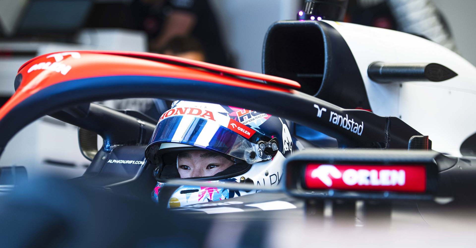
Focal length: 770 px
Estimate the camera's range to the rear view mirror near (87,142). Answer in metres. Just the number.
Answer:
1.83
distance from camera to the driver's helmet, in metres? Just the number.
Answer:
1.59
